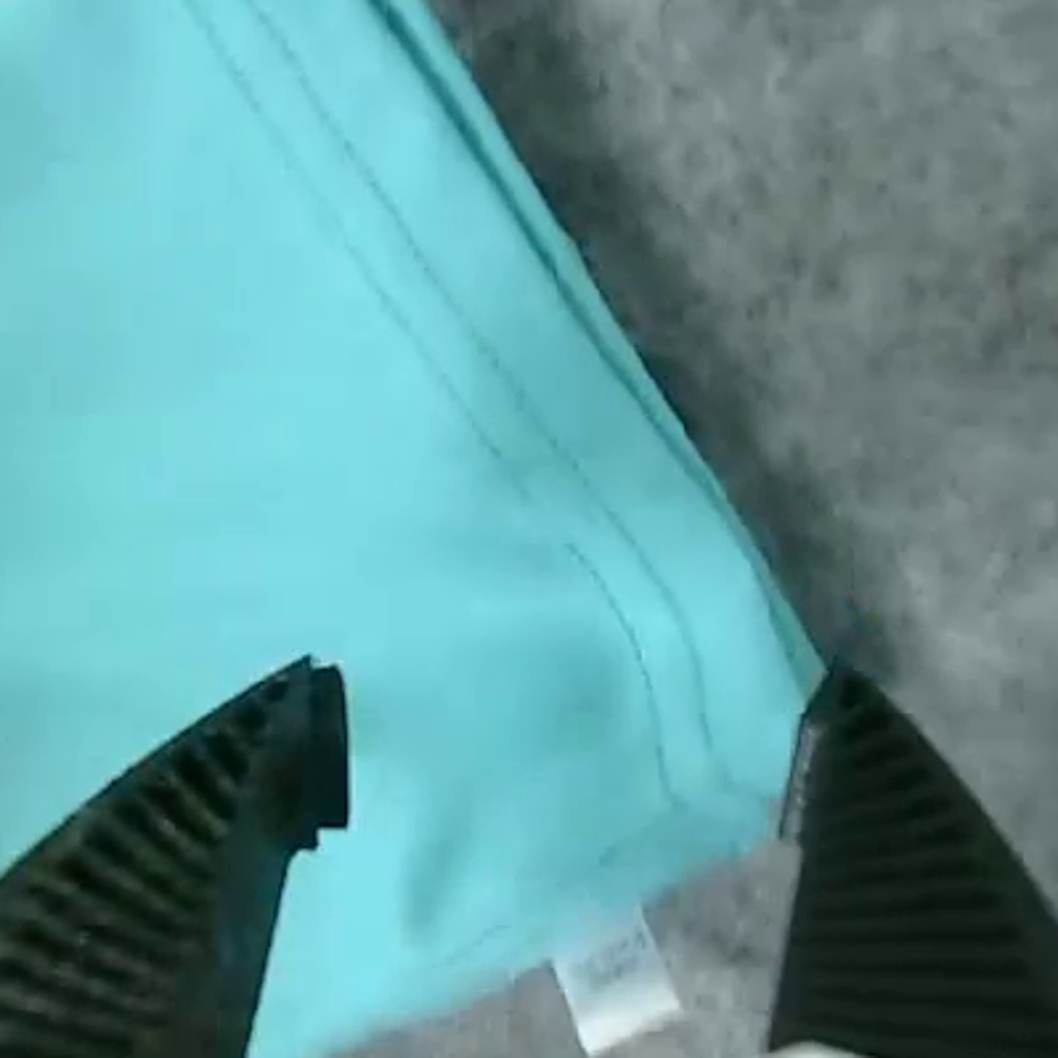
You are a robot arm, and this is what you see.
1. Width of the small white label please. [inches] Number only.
0.7
